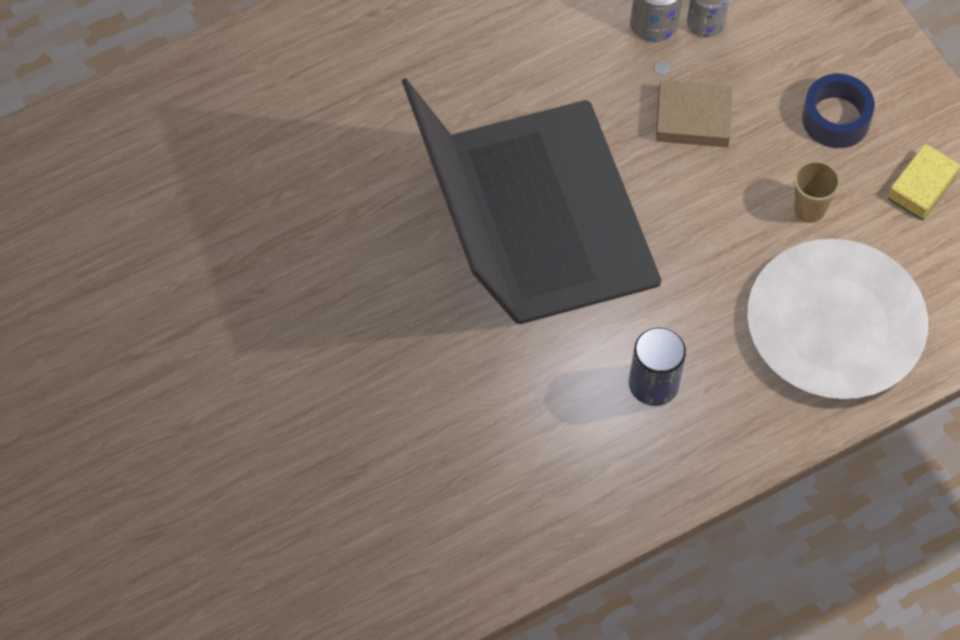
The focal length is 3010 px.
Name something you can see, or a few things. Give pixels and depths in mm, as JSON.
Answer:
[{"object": "laptop", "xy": [539, 209], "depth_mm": 4456}, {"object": "can", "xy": [657, 366], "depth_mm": 4230}]

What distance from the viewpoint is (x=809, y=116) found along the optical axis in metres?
4.513

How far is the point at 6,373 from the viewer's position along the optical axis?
4.313 meters

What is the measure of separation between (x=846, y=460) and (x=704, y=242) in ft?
2.877

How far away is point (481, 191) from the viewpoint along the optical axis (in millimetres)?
4468

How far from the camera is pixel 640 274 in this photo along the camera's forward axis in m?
4.411

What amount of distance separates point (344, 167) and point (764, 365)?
0.694 m

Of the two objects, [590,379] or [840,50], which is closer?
[590,379]

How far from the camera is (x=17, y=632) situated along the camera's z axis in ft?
13.540

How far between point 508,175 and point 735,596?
3.215 ft

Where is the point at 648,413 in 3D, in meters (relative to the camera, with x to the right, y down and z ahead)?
(0.242, 0.134, 4.318)

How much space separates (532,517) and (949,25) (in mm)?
1810

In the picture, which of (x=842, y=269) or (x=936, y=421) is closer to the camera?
(x=842, y=269)

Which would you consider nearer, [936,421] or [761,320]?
[761,320]

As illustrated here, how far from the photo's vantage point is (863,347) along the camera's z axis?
14.355 ft

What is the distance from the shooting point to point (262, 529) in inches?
165.82

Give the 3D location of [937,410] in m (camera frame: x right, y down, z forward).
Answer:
(0.798, 0.158, 5.247)

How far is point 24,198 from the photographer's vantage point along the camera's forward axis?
4.450 m
